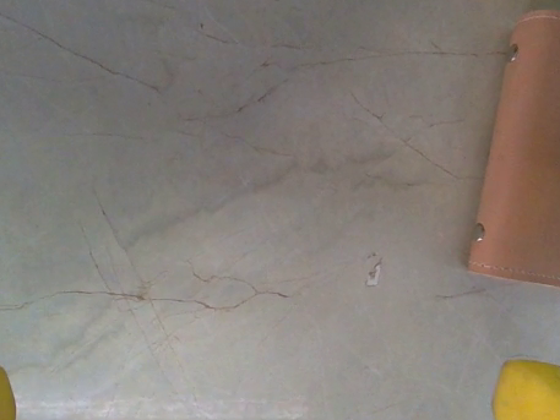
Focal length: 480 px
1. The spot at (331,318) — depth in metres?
0.183
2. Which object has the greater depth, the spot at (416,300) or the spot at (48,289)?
spot at (416,300)
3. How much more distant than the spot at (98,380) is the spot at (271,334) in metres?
0.023
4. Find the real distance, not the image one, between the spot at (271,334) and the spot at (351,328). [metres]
0.033
